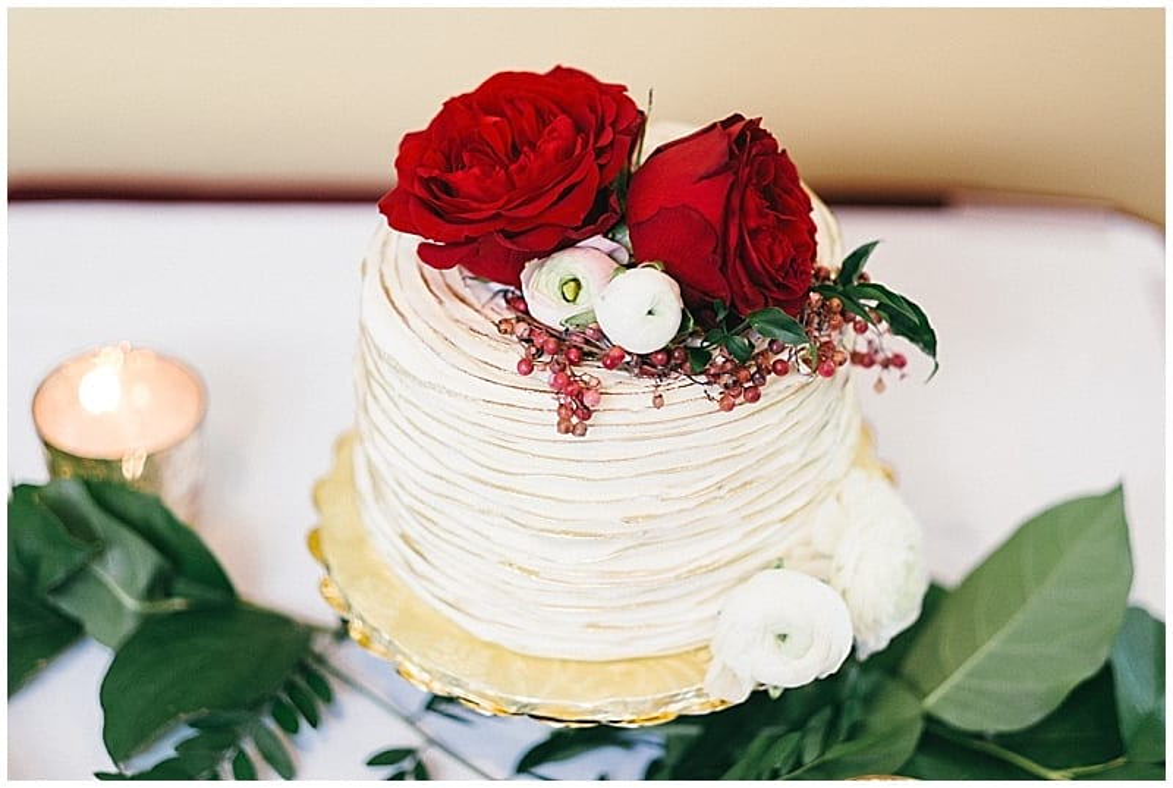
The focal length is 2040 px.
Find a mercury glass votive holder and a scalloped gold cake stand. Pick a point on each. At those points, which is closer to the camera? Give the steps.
Mercury glass votive holder: at (126, 423), depth ≈ 80.7 cm
Scalloped gold cake stand: at (471, 655), depth ≈ 69.3 cm
Depths: 69.3 < 80.7
Closer to the camera: scalloped gold cake stand
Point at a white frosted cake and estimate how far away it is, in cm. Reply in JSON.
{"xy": [648, 452], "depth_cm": 64.2}
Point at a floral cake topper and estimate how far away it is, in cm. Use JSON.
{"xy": [638, 242], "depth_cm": 63.5}
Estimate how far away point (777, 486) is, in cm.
66.6
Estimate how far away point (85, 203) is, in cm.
92.0
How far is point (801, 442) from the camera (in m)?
0.665
